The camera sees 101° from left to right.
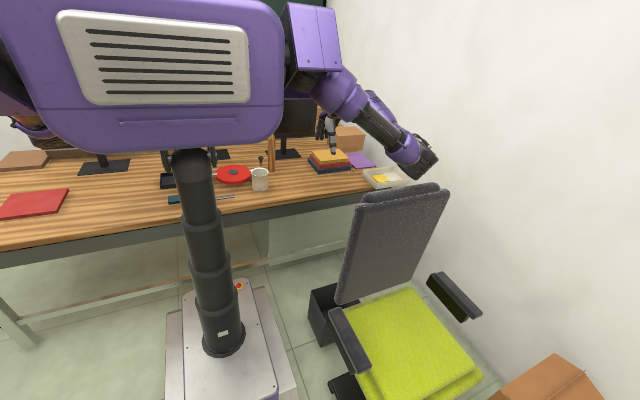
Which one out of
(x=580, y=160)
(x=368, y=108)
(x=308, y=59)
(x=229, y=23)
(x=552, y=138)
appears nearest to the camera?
(x=229, y=23)

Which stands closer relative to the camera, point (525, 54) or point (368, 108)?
point (368, 108)

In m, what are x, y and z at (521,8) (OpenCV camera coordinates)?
(0.892, -0.847, 1.175)

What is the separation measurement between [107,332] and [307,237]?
1.29 metres

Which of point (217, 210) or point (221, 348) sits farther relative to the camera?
point (221, 348)

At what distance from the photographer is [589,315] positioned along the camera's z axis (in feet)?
3.68

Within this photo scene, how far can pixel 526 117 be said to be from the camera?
4.009 feet

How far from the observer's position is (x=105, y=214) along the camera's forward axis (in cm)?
127.4

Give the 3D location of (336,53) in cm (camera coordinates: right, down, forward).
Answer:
(4.3, -38.6, 69.9)

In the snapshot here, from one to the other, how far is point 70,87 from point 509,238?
174.8 centimetres

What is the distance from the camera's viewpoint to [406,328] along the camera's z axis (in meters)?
1.15

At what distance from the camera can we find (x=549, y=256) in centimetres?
122.3

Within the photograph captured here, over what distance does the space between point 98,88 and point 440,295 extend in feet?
4.60

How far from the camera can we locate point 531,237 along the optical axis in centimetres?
128.0

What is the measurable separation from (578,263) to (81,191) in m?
2.39

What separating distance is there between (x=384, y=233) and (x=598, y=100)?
945 millimetres

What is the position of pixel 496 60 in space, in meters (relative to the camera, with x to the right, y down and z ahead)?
(0.865, -0.684, 1.301)

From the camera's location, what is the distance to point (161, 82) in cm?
52.1

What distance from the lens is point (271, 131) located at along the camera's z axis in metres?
0.72

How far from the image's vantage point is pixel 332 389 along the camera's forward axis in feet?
4.59

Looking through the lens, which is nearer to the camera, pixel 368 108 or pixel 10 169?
pixel 368 108

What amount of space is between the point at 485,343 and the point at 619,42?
1569mm

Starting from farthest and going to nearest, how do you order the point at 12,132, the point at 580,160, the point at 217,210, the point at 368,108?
the point at 12,132
the point at 580,160
the point at 217,210
the point at 368,108
